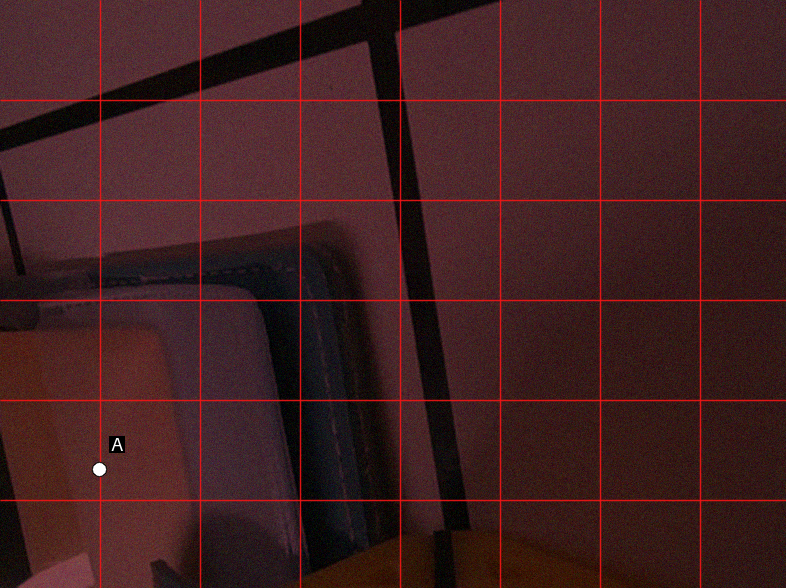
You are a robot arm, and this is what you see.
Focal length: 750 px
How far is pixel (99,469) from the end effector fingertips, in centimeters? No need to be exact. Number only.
6
